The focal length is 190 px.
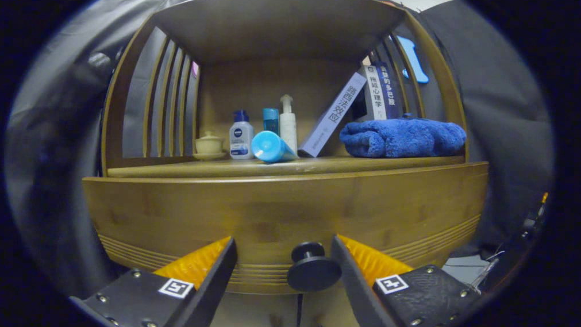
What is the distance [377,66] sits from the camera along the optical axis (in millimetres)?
359

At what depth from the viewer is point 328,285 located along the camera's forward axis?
0.114m

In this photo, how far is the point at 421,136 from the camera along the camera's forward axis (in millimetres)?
191

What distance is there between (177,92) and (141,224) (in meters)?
0.386

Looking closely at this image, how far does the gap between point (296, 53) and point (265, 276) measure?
24.04 inches

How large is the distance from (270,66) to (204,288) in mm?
610

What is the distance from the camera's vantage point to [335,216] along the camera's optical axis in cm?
14.8

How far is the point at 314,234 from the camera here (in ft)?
0.484

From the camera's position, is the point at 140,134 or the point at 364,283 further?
the point at 140,134

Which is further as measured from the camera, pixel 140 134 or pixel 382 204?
pixel 140 134

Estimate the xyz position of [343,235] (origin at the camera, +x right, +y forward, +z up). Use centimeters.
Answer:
(4.8, 15.0, -7.2)

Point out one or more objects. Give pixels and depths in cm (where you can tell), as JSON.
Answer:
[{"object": "wooden worktop", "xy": [170, 169]}, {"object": "blue tube", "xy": [271, 147], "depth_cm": 17.5}, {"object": "folded blue towel", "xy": [400, 138], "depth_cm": 19.5}]

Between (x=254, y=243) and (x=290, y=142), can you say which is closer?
(x=254, y=243)

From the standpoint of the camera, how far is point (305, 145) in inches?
14.20

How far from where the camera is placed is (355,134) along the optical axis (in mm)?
277

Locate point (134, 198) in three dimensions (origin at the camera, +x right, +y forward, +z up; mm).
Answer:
(-154, 136, -38)

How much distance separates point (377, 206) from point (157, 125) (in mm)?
425

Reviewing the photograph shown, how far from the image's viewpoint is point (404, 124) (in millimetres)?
202
